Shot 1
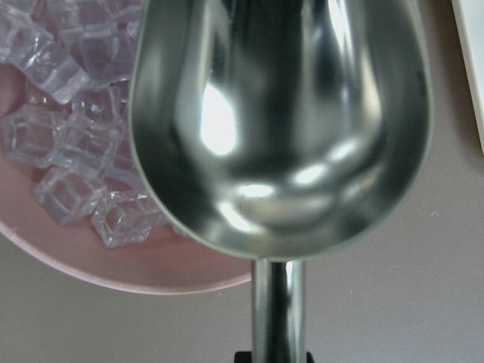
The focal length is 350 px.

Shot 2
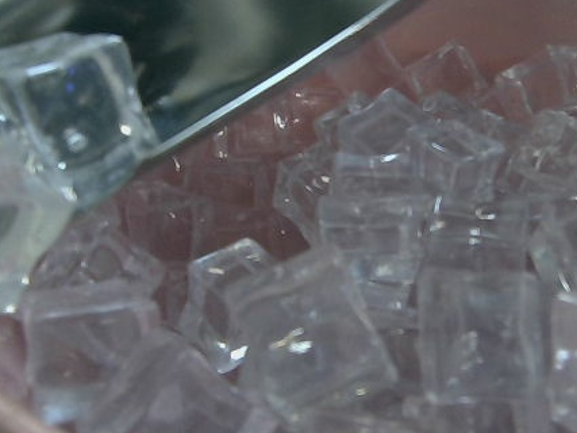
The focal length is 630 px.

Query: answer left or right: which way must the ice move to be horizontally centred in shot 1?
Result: right
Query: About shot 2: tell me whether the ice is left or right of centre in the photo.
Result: left
